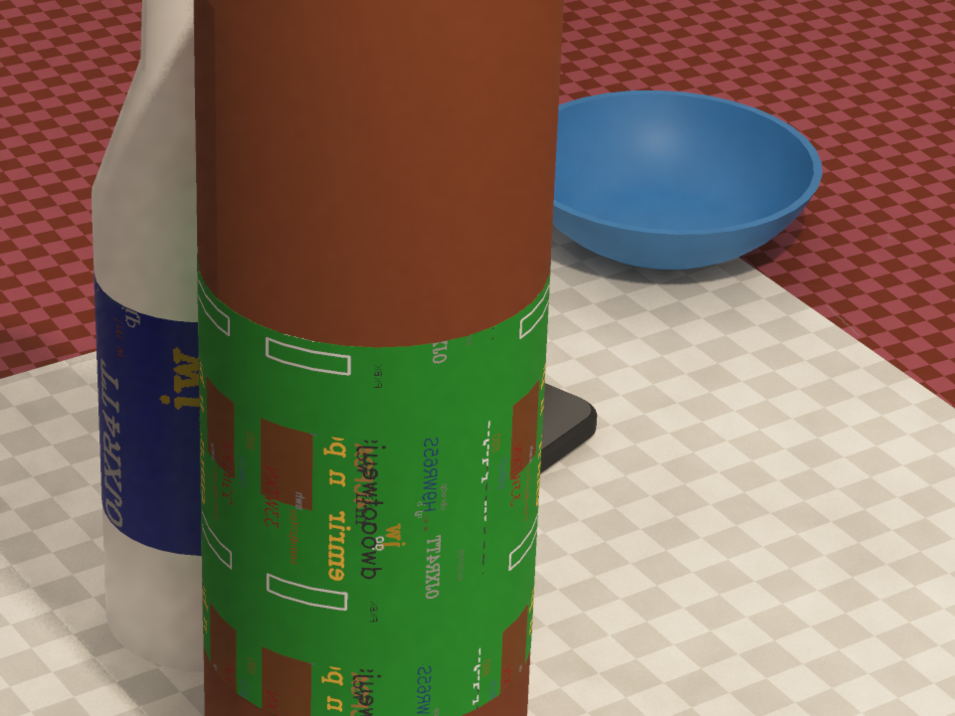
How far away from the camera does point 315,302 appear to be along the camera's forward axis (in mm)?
738

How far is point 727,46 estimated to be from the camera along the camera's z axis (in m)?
1.25

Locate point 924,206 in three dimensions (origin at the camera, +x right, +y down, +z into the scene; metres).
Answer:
(0.163, -0.055, 1.142)

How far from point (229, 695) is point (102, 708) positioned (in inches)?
2.63

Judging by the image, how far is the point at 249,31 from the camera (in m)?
0.71

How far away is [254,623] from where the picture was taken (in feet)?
2.61

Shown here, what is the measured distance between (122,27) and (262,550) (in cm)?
50.8

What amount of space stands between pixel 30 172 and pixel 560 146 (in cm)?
19.4

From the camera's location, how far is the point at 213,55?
2.382 feet

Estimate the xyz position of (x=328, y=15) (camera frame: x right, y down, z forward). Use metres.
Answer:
(-0.033, -0.077, 0.702)

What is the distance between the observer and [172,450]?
2.787ft

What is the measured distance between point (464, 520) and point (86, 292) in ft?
1.07

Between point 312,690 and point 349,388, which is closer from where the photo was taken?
point 349,388

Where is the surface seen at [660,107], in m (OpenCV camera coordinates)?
(0.067, -0.092, 1.146)

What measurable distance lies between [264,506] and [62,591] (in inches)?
6.38

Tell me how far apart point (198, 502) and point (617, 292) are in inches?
10.32

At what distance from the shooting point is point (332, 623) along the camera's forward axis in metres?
0.78

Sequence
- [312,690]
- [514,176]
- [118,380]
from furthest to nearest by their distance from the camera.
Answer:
[118,380] > [312,690] > [514,176]

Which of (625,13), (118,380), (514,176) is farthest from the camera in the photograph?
(625,13)

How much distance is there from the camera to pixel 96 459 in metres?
0.98

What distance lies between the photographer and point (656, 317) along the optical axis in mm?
1066

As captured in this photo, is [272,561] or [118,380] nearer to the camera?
[272,561]
